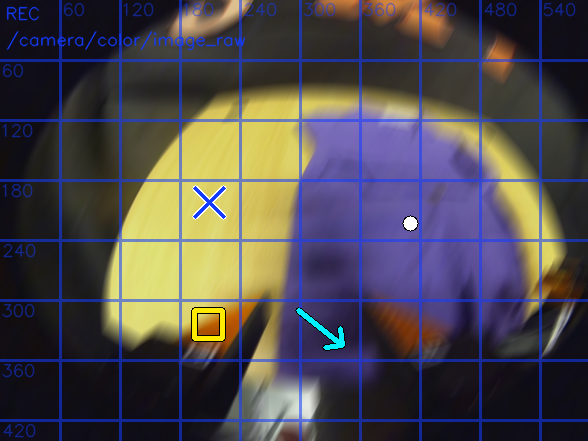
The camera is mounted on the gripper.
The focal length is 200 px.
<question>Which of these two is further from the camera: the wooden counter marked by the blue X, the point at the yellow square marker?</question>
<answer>the wooden counter marked by the blue X</answer>
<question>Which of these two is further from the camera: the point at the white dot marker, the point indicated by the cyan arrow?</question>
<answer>the point at the white dot marker</answer>
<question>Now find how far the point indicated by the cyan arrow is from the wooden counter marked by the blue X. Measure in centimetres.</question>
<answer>28.9 cm</answer>
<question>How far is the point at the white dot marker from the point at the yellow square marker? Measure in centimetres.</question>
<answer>26.1 cm</answer>
